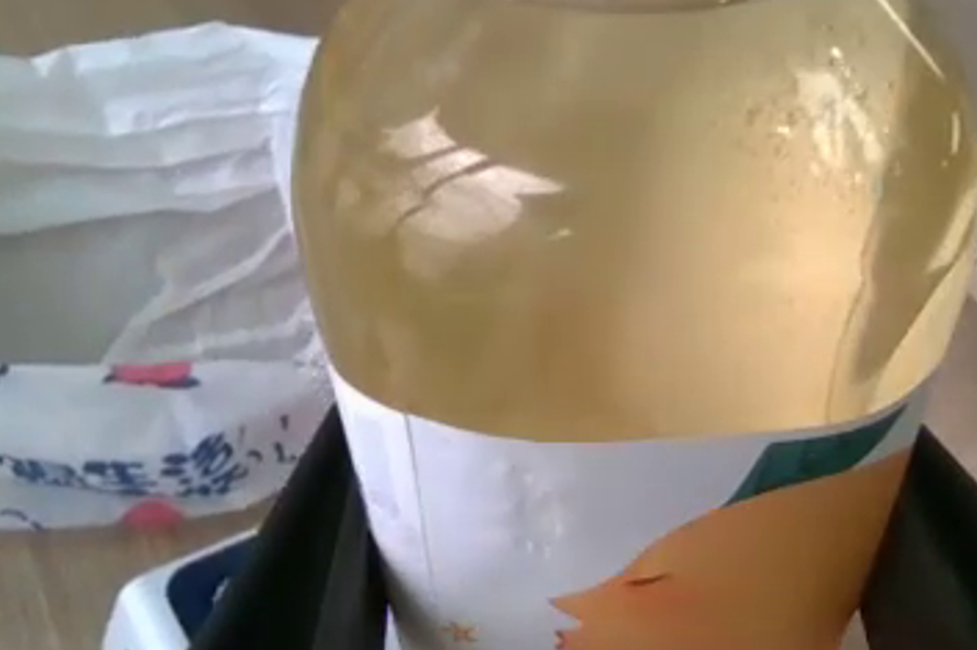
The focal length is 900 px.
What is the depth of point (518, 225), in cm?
7.1
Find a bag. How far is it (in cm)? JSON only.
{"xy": [40, 374], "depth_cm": 30.3}
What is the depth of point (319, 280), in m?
0.08
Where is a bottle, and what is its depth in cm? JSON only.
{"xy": [640, 150], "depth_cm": 7.0}
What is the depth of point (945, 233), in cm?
7.5
